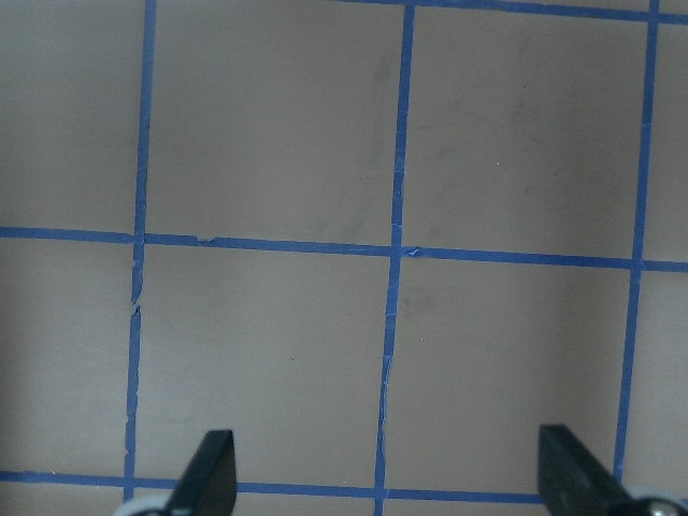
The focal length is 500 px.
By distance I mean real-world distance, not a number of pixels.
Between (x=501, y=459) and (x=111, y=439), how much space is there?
0.382m

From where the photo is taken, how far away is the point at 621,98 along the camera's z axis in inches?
18.92

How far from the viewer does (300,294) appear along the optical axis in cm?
48.1

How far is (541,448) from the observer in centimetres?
14.4

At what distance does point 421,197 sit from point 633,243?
0.700 feet

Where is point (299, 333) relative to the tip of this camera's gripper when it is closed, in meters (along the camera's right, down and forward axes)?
(-0.057, 0.014, 0.323)

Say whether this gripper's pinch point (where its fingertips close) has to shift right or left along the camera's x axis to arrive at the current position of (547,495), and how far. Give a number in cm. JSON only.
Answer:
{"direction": "right", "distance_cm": 4.4}

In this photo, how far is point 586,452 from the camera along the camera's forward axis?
127 mm

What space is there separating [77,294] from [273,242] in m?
0.193

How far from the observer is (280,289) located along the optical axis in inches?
18.92

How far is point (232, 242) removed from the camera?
477 millimetres

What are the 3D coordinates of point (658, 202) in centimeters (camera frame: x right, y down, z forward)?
(30.5, -5.6, 48.6)

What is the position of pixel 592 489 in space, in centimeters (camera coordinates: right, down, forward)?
(5.6, 5.2, 11.3)

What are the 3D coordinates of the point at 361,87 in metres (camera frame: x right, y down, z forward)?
(0.015, -0.164, 0.474)

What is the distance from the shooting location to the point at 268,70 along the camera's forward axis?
1.545 ft

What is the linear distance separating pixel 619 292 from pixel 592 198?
0.097 m

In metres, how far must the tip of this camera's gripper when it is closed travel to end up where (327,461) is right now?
0.358

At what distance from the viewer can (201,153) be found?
47.3 cm

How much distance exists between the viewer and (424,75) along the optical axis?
475mm

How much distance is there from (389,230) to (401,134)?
92mm

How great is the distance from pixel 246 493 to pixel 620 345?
0.396 m

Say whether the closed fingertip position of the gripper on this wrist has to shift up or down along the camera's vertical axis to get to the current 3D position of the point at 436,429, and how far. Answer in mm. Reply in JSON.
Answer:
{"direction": "down", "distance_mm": 109}
